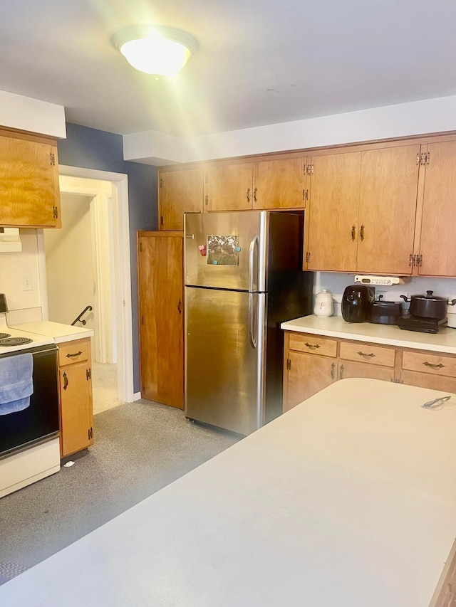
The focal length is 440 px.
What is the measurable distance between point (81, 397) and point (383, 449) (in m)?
2.26

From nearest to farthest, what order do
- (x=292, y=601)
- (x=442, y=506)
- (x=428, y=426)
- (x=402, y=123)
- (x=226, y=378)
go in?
(x=292, y=601), (x=442, y=506), (x=428, y=426), (x=402, y=123), (x=226, y=378)

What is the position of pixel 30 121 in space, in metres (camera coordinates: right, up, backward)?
(-1.26, 1.16, -2.80)

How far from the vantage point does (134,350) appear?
4090 mm

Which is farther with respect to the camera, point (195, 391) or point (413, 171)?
point (195, 391)

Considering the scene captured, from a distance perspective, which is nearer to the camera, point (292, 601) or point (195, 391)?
point (292, 601)

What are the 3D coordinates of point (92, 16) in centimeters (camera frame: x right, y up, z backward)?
(-52, 112, -171)

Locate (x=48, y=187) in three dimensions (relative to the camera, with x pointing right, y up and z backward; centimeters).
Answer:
(-121, 78, -297)

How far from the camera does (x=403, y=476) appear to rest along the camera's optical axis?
1122 millimetres

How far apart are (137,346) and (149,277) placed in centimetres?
67

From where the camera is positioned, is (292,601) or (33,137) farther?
(33,137)

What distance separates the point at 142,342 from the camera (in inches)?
161

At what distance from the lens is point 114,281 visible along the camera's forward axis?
4699mm

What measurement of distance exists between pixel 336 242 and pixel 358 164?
558 millimetres

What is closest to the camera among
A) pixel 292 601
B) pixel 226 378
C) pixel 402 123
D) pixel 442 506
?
pixel 292 601

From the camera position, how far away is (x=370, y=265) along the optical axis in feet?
10.2

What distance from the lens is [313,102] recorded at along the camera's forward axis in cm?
281

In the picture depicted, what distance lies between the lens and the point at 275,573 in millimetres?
794

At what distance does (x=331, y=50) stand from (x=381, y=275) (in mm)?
1608

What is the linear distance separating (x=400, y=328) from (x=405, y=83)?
1.55 meters

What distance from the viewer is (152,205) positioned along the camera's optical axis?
4.13 meters

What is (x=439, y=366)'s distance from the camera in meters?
2.62

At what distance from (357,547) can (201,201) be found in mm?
3350
